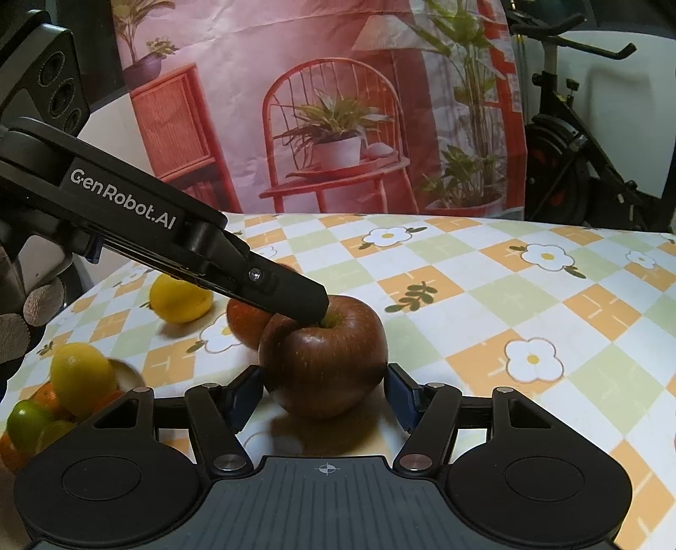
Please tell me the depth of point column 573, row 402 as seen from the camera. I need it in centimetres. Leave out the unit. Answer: 12.3
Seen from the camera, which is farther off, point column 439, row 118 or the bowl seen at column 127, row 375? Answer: point column 439, row 118
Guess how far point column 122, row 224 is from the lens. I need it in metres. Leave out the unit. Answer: 0.069
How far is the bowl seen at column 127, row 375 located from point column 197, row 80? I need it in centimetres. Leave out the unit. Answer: 79.8
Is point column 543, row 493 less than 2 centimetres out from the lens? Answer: Nope.
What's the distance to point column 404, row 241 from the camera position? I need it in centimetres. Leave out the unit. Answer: 33.0
